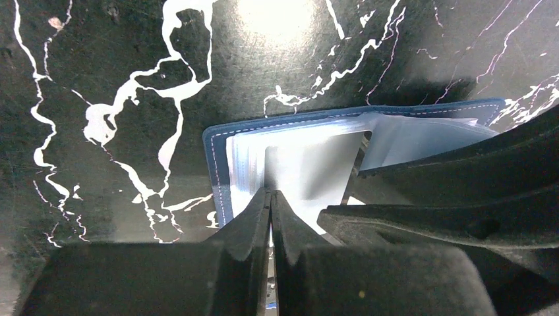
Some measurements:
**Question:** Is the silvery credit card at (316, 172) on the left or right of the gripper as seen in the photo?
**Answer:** Right, that's it.

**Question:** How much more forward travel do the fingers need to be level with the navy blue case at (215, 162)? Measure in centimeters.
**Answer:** 0.5 cm ahead.

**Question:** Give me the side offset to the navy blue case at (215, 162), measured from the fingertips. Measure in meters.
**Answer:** Something like 0.026 m left.

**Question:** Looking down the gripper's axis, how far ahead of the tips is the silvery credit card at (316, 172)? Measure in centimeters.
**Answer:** Estimated 1.2 cm.

